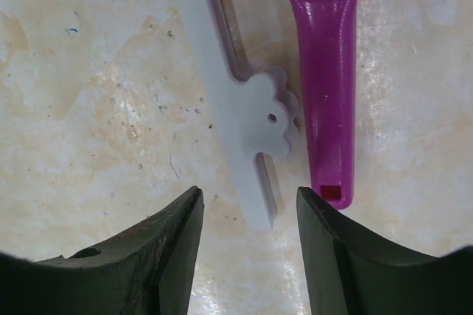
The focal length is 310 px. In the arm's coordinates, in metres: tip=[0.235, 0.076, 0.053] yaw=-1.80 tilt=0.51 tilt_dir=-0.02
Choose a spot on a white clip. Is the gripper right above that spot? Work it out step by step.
White clip: at (252, 102)
Spot straight below the gripper: (259, 163)
Gap right in the picture: about -0.003 m
Gap up in the picture: about 0.036 m
Picture right, in the arm's axes = (cos(yaw), sin(yaw)) = (cos(-1.80), sin(-1.80)) = (-0.227, -0.974)
Picture up, in the arm's axes = (-sin(yaw), cos(yaw)) = (0.974, -0.227)
Move = gap right * picture right + gap up * picture up = -0.003 * (-0.227, -0.974) + 0.036 * (0.974, -0.227) = (0.036, -0.005) m
Goal = tip + move = (0.235, 0.076) + (0.036, -0.005) = (0.271, 0.071) m
Distance to move = sqrt(0.036^2 + (-0.005)^2) = 0.036 m
Lined up (within 0.02 m)? 0.036 >= 0.02, so no
